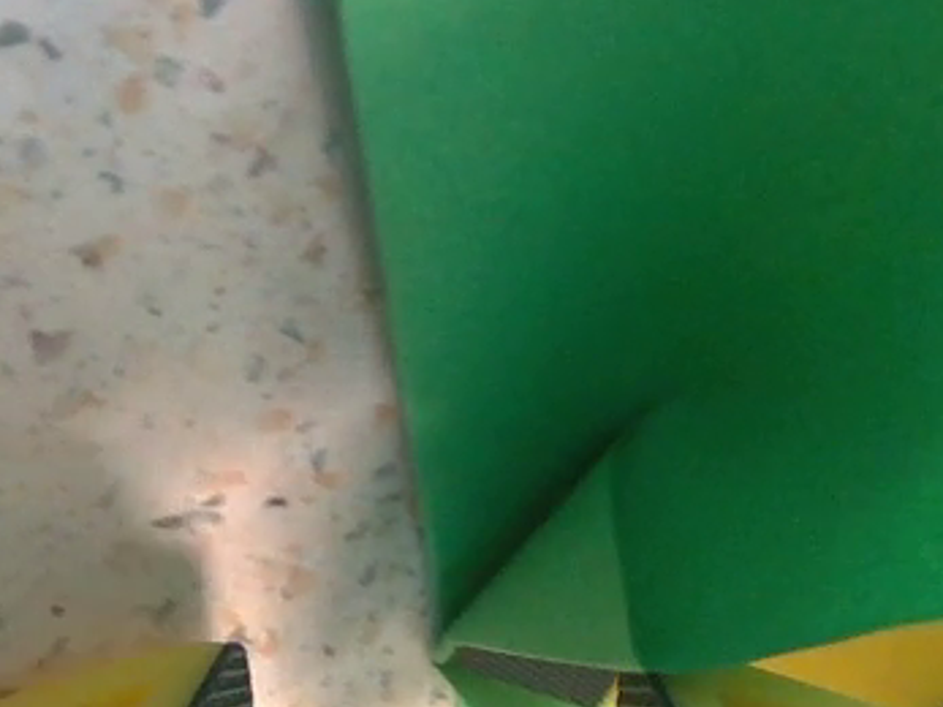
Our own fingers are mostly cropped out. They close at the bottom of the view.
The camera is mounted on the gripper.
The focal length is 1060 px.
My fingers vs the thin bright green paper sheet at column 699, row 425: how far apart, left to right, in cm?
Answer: right 2.6 centimeters
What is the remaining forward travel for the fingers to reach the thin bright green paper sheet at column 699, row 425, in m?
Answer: 0.020 meters
